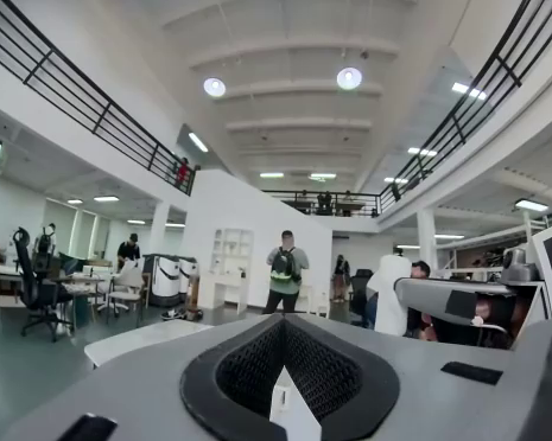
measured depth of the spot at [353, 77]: 9.6 ft
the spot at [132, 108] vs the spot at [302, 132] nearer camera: the spot at [132, 108]
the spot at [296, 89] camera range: 15.2 ft
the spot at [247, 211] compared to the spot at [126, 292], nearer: the spot at [126, 292]
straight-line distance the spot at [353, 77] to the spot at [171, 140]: 14.8 ft
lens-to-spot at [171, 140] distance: 13.6 ft
